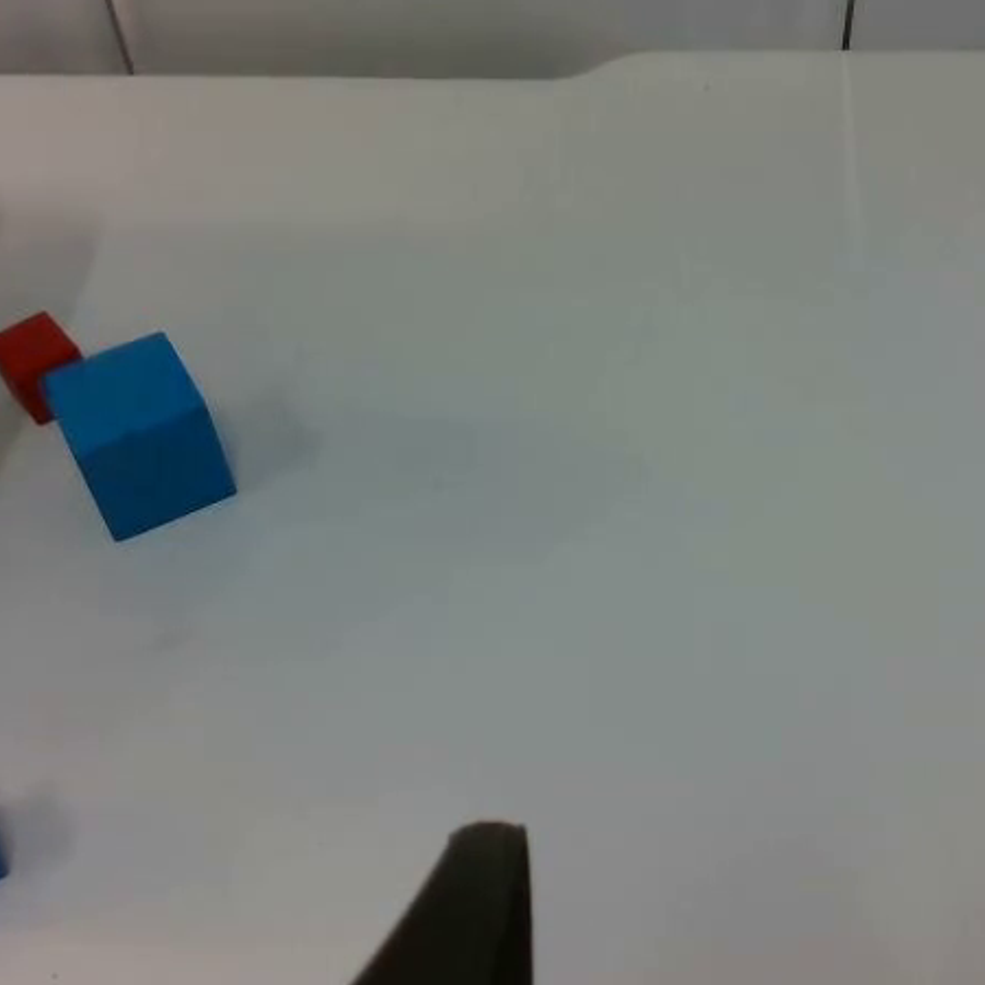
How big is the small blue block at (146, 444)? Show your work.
Physical size ~ 6.7 cm
Edges: (101, 353), (180, 514)
Size in the image = sqrt((180 - 101)**2 + (514 - 353)**2) = 179 px
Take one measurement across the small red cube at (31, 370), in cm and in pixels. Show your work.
Physical size ~ 3.1 cm
Edges: (8, 387), (73, 343)
Size in the image = sqrt((73 - 8)**2 + (387 - 343)**2) = 78 px
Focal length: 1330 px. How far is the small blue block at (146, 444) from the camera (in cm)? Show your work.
Distance = focal length * physical size / size in the image = 1330 * 6.7 / 179 = 49.8 cm
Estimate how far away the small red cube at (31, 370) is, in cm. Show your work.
Distance = focal length * physical size / size in the image = 1330 * 3.1 / 78 = 52.9 cm
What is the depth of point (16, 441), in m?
0.55
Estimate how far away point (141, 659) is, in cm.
47.7
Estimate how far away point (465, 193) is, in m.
0.66
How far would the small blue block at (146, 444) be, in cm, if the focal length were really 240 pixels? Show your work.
Distance = focal length * physical size / size in the image = 240 * 6.7 / 179 = 9.0 cm
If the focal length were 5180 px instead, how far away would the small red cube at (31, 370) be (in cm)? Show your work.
Distance = focal length * physical size / size in the image = 5180 * 3.1 / 78 = 205.9 cm
